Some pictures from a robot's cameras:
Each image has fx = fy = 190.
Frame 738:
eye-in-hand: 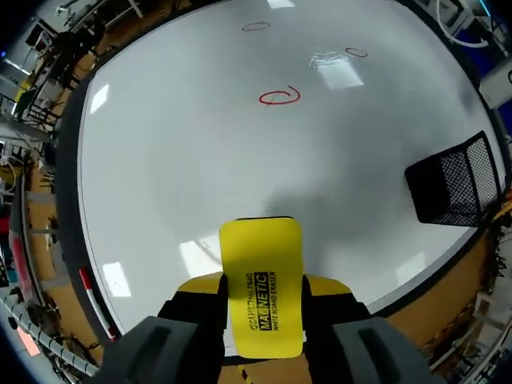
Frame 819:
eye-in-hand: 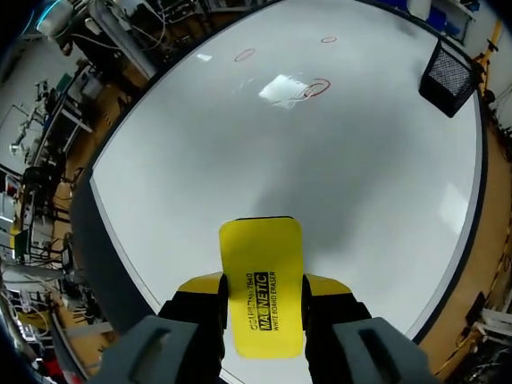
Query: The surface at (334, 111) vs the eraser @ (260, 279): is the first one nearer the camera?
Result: nope
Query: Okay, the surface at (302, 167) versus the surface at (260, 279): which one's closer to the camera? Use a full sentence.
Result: Of the surface at (302, 167) and the surface at (260, 279), nearest the camera position is the surface at (260, 279).
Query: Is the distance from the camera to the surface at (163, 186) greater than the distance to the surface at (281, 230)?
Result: yep
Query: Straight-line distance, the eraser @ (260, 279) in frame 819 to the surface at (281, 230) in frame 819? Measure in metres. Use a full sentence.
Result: distance from the eraser @ (260, 279) in frame 819 to the surface at (281, 230) in frame 819 is roughly 0.029 metres
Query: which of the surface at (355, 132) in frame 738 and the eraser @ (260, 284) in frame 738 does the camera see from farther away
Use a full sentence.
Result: Between the eraser @ (260, 284) in frame 738 and the surface at (355, 132) in frame 738, the one that lies farther from the camera is the surface at (355, 132) in frame 738.
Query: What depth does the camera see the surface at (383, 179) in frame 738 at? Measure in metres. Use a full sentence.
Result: Seen from the camera, the surface at (383, 179) in frame 738 lies at a depth of 0.171 metres.
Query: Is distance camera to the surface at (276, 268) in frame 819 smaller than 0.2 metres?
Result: yep
